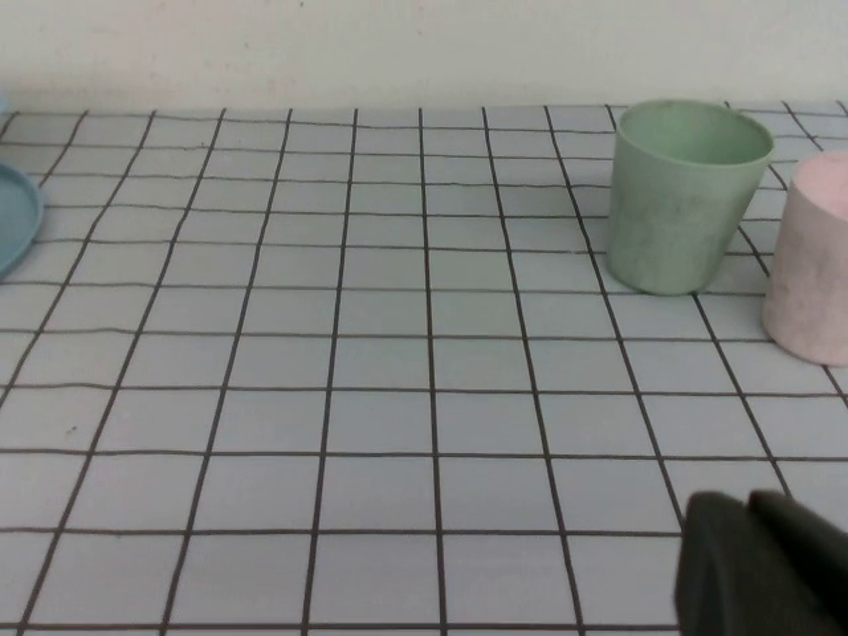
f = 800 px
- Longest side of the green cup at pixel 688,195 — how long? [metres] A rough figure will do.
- Roughly 0.10 m.
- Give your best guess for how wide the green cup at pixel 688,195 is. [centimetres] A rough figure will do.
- Roughly 6 cm.
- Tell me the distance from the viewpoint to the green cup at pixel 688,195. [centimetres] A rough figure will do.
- Roughly 36 cm.
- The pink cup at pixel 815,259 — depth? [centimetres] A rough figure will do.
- Roughly 34 cm.
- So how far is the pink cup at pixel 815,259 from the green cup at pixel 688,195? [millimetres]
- Roughly 59 mm.
